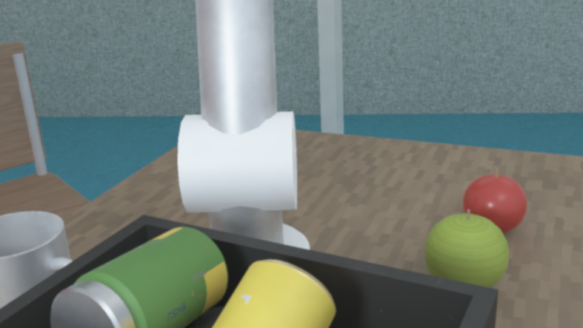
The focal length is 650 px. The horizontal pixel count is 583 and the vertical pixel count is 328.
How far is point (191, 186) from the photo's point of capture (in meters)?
0.603

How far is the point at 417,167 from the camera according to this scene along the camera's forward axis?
940mm

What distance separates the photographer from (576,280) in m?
0.654

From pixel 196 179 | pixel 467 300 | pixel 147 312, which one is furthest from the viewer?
pixel 196 179

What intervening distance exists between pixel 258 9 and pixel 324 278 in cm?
26.0

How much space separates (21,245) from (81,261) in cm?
14.9

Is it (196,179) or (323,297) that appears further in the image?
(196,179)

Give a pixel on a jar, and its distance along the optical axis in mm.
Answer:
(142, 294), 410 mm

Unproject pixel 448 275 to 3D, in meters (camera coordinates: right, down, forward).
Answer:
(0.148, 0.105, 0.614)

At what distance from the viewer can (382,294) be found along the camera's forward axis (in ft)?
1.527

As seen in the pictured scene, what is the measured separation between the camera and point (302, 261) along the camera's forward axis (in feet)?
1.602

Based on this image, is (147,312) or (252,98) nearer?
(147,312)

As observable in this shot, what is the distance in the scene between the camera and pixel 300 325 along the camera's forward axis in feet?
1.327

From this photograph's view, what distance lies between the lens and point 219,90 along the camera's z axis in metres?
0.602

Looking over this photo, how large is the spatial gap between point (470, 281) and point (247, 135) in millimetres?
248

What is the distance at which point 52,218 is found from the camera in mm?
597

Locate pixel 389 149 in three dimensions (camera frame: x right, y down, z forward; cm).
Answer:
(15.1, -2.2, 101.0)

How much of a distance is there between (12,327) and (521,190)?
0.534 m
